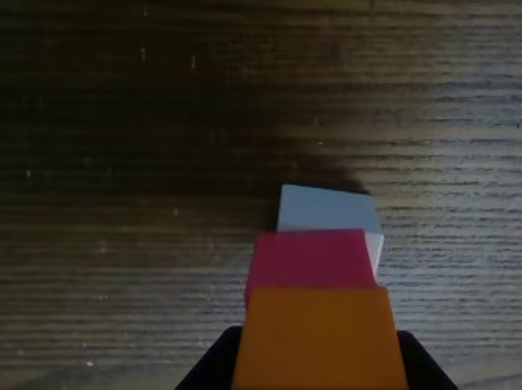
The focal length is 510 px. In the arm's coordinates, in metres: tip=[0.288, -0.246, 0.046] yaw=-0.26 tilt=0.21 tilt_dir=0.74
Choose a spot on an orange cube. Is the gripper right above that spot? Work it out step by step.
Orange cube: pixel (317, 361)
Where the gripper would land: (314, 363)
Gap right in the image: about 0.000 m
Gap up in the image: about 0.011 m
Image right, in the arm's axes = (cos(yaw), sin(yaw)) = (cos(-0.26), sin(-0.26)) = (0.966, -0.257)
Image up, in the arm's axes = (-sin(yaw), cos(yaw)) = (0.257, 0.966)
Move = gap right * image right + gap up * image up = 0.000 * (0.966, -0.257) + 0.011 * (0.257, 0.966) = (0.003, 0.011) m
Target = tip + move = (0.288, -0.246) + (0.003, 0.011) = (0.291, -0.235) m
Distance to move = sqrt(0.003^2 + 0.011^2) = 0.011 m
Lined up (within 0.02 m)? 0.011 < 0.02, so yes
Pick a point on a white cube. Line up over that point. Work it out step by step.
White cube: pixel (331, 210)
Where the gripper would land: (314, 363)
Gap right in the image: about 0.007 m
Gap up in the image: about 0.013 m
Image right, in the arm's axes = (cos(yaw), sin(yaw)) = (cos(-0.26), sin(-0.26)) = (0.966, -0.257)
Image up, in the arm's axes = (-sin(yaw), cos(yaw)) = (0.257, 0.966)
Move = gap right * image right + gap up * image up = 0.007 * (0.966, -0.257) + 0.013 * (0.257, 0.966) = (0.010, 0.011) m
Target = tip + move = (0.288, -0.246) + (0.010, 0.011) = (0.298, -0.235) m
Distance to move = sqrt(0.010^2 + 0.011^2) = 0.015 m
Lined up already (within 0.02 m)? 0.015 < 0.02, so yes
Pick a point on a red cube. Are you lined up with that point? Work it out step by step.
Red cube: pixel (312, 263)
Where the gripper would land: (314, 363)
Gap right in the image: about 0.001 m
Gap up in the image: about 0.013 m
Image right, in the arm's axes = (cos(yaw), sin(yaw)) = (cos(-0.26), sin(-0.26)) = (0.966, -0.257)
Image up, in the arm's axes = (-sin(yaw), cos(yaw)) = (0.257, 0.966)
Move = gap right * image right + gap up * image up = 0.001 * (0.966, -0.257) + 0.013 * (0.257, 0.966) = (0.004, 0.012) m
Target = tip + move = (0.288, -0.246) + (0.004, 0.012) = (0.292, -0.234) m
Distance to move = sqrt(0.004^2 + 0.012^2) = 0.013 m
Lined up (within 0.02 m)? 0.013 < 0.02, so yes
